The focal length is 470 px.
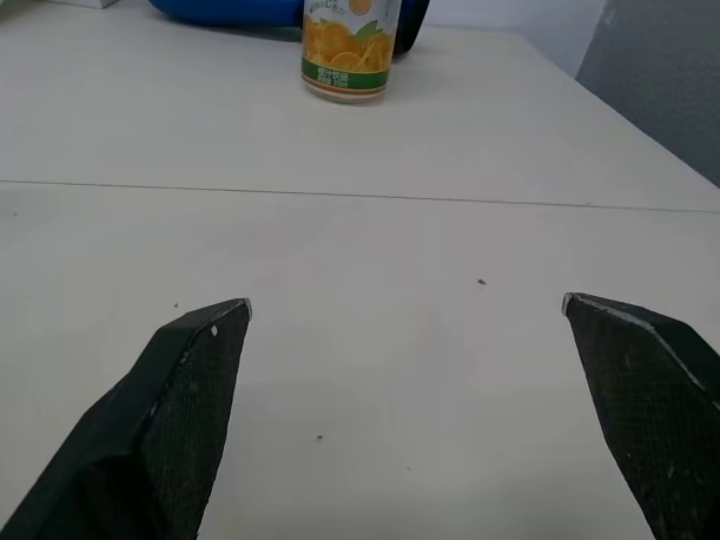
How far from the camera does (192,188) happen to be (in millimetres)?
239

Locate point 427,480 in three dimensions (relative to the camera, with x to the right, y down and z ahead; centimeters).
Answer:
(1.9, 6.0, 13.3)

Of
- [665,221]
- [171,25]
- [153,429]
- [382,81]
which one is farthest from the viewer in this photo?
[171,25]

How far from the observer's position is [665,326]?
0.074 metres

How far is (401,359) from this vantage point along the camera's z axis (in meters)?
0.165

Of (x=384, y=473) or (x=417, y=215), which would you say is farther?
(x=417, y=215)

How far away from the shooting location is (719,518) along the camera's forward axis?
0.202ft

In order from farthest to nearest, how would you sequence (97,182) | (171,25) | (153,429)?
1. (171,25)
2. (97,182)
3. (153,429)

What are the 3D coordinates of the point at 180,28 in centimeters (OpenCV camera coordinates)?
(-17.5, -23.6, 44.8)

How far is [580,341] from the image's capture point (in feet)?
0.317

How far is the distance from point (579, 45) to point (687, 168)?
1.191ft

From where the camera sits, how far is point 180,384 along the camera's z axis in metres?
0.068

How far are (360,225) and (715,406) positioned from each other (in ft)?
0.604

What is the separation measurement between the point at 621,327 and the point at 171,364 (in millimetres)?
75

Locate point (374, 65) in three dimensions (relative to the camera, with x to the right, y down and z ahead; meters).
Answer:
(0.011, -0.151, 0.340)

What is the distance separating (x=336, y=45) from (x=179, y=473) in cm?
32.1

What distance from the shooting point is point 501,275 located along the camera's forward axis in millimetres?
219

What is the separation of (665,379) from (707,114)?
0.556 m

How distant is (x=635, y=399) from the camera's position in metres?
0.077

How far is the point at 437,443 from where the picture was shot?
0.142 m

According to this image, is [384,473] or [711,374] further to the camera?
[384,473]

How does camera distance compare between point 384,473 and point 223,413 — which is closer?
point 223,413
